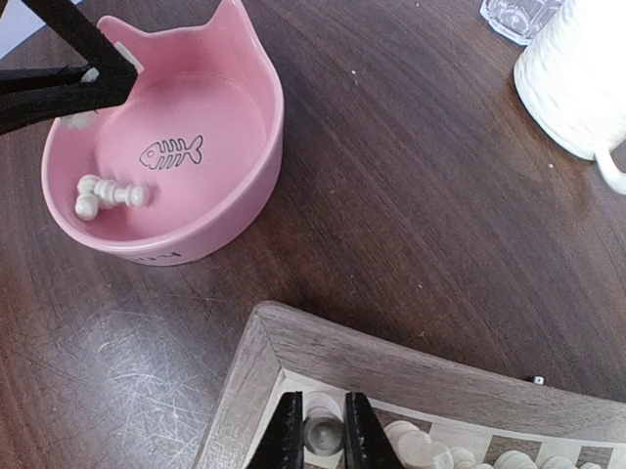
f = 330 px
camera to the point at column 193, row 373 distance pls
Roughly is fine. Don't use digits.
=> Five inches
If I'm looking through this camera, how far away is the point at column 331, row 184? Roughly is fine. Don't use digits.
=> Seven inches
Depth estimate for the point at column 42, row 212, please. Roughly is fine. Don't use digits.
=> Six inches
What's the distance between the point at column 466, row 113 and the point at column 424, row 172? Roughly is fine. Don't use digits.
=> Two inches
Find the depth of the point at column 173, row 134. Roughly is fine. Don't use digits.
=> Six inches
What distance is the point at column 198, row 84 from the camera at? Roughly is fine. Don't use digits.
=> Seven inches
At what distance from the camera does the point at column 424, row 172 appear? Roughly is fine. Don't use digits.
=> Seven inches
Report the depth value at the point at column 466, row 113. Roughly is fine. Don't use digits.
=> Seven inches
